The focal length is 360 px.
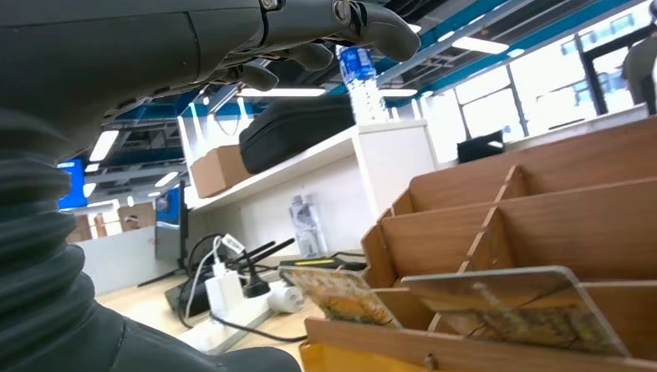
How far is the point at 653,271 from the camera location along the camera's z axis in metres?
0.19

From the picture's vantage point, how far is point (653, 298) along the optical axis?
0.13 m

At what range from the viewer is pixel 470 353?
0.510ft

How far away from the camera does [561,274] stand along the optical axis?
102mm

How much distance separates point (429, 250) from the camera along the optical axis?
0.930 feet
